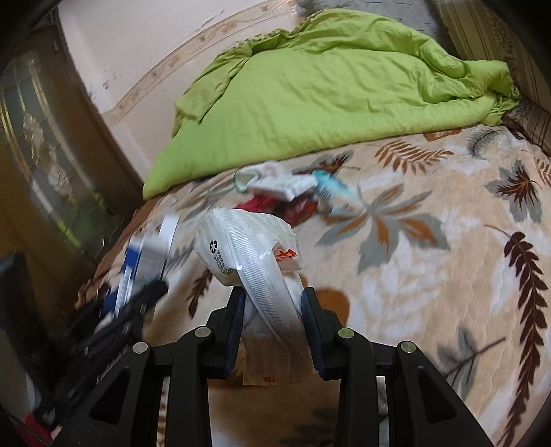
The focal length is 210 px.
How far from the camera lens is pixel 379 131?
1.213ft

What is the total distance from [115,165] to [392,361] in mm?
1270

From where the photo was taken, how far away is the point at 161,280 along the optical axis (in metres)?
0.164

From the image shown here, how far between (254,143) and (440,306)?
494 mm

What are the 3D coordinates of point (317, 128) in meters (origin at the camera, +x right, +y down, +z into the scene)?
(0.103, -0.248, 0.426)

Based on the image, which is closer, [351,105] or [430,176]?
[430,176]

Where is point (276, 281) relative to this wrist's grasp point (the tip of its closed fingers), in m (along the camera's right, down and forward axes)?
(0.001, -0.017, -0.038)

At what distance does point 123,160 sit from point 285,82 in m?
0.956

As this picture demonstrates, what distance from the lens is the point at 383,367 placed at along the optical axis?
6.0cm

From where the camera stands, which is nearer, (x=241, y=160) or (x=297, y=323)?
(x=297, y=323)

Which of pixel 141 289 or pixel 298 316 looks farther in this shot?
pixel 141 289

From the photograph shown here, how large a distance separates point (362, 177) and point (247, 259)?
28.8 cm

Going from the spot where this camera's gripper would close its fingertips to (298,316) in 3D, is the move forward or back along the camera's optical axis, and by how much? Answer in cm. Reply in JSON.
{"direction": "back", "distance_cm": 3.1}

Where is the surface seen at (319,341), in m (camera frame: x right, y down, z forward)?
(0.018, 0.040, 0.072)

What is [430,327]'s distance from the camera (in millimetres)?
119

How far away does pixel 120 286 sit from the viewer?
15.4cm

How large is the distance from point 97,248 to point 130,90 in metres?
0.829

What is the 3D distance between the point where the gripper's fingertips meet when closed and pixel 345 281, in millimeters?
95

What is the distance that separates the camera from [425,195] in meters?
0.224

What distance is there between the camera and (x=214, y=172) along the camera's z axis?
0.540 metres

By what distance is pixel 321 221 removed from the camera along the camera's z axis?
0.274 meters

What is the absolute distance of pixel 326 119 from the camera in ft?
1.409

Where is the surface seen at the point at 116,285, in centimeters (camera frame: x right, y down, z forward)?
(-34.0, 10.5, 36.2)

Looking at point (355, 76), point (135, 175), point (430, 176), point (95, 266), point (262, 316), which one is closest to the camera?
point (262, 316)

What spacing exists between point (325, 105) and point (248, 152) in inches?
9.15

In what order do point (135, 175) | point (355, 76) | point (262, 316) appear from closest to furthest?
point (262, 316) → point (355, 76) → point (135, 175)

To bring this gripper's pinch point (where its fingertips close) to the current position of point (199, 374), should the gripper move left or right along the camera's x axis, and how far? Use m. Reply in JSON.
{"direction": "left", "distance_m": 0.024}
